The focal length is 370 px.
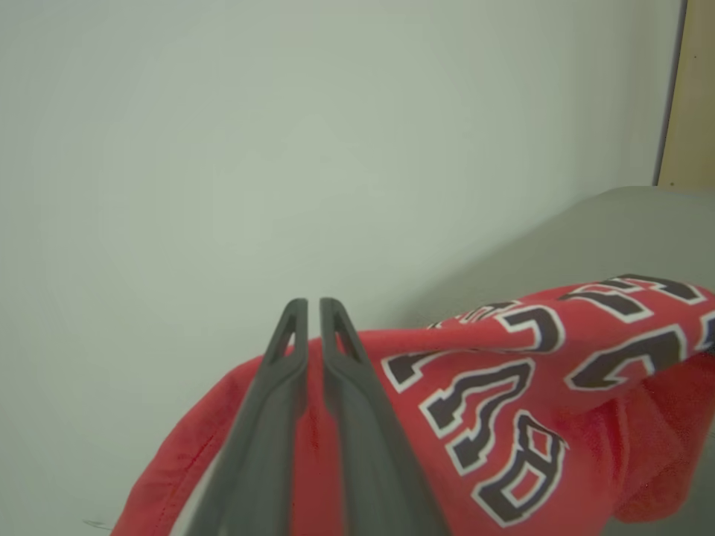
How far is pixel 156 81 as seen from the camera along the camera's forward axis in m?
0.384

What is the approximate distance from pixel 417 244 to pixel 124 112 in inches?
22.36

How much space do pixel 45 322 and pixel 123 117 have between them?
0.251 metres

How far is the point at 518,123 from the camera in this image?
0.884 metres

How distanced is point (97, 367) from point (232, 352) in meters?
0.184

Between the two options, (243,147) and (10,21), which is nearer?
(10,21)

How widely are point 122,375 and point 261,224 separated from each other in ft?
0.910

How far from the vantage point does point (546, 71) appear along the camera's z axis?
0.899 meters

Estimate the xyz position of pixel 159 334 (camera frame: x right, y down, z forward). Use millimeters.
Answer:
(-268, 92, 465)

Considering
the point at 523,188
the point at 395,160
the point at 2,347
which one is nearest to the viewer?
the point at 2,347

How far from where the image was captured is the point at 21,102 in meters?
0.309

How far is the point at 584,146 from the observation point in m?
1.172

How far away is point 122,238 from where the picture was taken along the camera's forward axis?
1.331ft

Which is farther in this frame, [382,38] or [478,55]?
[478,55]

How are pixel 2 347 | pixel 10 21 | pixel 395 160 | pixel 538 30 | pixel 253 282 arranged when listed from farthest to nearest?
pixel 538 30 → pixel 395 160 → pixel 253 282 → pixel 2 347 → pixel 10 21

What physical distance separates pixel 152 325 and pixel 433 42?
0.651 meters

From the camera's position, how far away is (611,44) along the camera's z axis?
1099 mm

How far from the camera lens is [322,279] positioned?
629mm

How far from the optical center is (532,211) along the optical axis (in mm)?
1064

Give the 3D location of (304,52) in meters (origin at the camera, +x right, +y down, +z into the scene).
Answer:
(-0.073, -0.302, 0.492)

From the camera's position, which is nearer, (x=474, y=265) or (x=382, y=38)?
(x=382, y=38)

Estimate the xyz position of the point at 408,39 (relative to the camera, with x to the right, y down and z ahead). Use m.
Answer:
(0.085, -0.380, 0.600)

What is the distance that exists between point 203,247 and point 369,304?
1.176 feet
